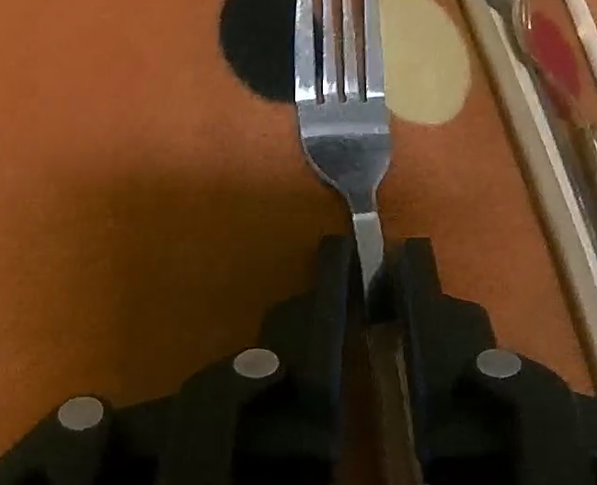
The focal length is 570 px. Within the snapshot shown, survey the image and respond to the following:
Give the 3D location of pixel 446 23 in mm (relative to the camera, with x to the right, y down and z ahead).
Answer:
(41, -60, 145)

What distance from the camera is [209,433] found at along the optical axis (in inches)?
2.92

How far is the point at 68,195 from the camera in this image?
12.4 cm

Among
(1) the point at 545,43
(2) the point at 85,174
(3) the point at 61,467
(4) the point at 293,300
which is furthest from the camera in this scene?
(1) the point at 545,43

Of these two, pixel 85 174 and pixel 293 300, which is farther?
pixel 85 174

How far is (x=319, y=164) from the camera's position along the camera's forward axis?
13.0 centimetres

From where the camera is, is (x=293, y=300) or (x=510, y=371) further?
(x=293, y=300)

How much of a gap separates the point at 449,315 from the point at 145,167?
75 mm

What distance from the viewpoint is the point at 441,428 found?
7.6 centimetres

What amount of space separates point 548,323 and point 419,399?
72mm

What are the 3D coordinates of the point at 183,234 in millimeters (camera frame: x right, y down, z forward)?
(-26, -1, 127)

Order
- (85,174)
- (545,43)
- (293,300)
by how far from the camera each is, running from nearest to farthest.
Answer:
1. (293,300)
2. (85,174)
3. (545,43)

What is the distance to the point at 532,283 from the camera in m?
0.137

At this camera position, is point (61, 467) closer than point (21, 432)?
Yes

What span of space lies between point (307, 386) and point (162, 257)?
54 mm

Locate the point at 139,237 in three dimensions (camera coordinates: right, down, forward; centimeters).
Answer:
(-3.6, 0.0, 12.5)

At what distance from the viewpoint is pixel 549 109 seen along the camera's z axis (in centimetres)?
14.4

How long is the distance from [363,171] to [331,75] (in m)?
0.026

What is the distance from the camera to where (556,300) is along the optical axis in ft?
0.450

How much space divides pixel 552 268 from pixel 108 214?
111 mm

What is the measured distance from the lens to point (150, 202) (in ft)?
0.416

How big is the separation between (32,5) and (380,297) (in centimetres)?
11.4

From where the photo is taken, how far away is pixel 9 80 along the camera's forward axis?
4.93 inches
